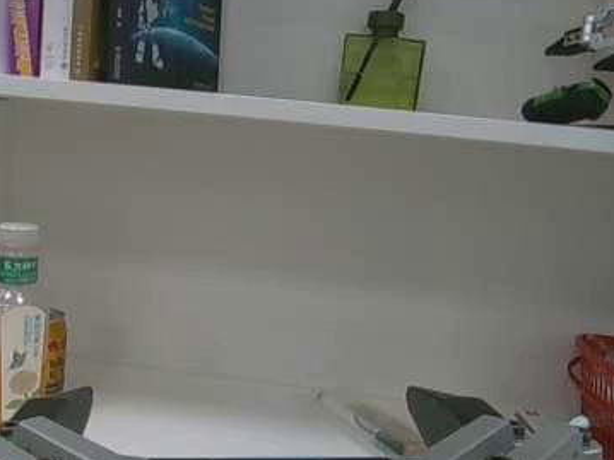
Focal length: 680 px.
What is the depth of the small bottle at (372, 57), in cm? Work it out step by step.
Actual size ≈ 8.2 cm
Edge pixels: (344, 53), (420, 64)
Apparent size = √((420 - 344)² + (64 - 53)²) = 77 px
Distance from the camera = focal length × actual size / apparent size = 680 × 8.2 / 77 = 72.4 cm
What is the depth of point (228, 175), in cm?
80.4
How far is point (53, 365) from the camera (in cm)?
72.0
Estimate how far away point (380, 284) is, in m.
0.80
